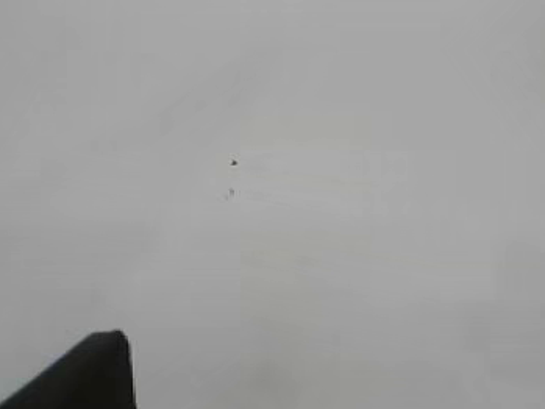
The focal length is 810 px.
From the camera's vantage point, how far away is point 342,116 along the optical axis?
1.491 feet

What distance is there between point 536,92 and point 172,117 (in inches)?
8.19

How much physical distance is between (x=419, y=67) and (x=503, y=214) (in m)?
0.113

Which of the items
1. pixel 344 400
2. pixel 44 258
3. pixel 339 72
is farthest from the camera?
pixel 339 72

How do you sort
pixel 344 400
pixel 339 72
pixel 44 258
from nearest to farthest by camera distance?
pixel 344 400, pixel 44 258, pixel 339 72

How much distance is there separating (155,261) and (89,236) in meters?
0.039

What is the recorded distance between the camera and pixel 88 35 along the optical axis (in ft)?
1.687

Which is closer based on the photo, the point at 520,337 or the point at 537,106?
the point at 520,337

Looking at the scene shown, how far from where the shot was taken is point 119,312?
395 mm

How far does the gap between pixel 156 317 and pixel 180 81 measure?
0.510ft

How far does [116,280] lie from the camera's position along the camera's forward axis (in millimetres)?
406

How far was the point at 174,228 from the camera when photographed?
0.421 meters

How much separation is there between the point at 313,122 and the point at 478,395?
0.180 metres

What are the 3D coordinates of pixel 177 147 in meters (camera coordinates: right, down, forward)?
(-0.052, -0.031, 0.453)

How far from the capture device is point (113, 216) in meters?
0.429

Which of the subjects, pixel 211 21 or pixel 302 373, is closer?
pixel 302 373

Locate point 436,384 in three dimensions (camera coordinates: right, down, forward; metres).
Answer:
(0.073, 0.081, 0.356)

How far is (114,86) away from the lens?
485mm

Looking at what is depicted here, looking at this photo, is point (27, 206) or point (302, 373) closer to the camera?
point (302, 373)

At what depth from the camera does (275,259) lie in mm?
403

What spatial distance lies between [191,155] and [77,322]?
0.110 metres

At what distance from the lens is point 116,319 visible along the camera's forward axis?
1.289ft

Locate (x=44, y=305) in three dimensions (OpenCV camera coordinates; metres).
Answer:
(-0.109, 0.048, 0.402)
